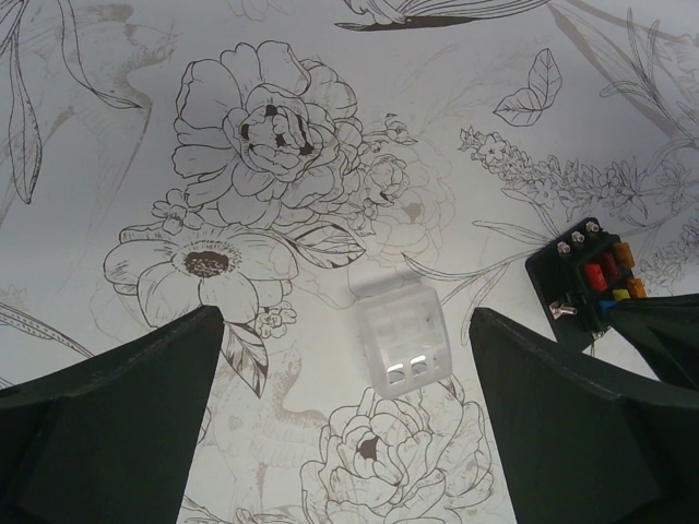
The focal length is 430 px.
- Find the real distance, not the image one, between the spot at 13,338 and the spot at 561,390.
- Around 240 mm.
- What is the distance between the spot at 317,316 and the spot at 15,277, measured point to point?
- Around 153 mm.
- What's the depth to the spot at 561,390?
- Around 85 mm.
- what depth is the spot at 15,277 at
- Around 206 mm.
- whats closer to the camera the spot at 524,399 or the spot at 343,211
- The spot at 524,399.
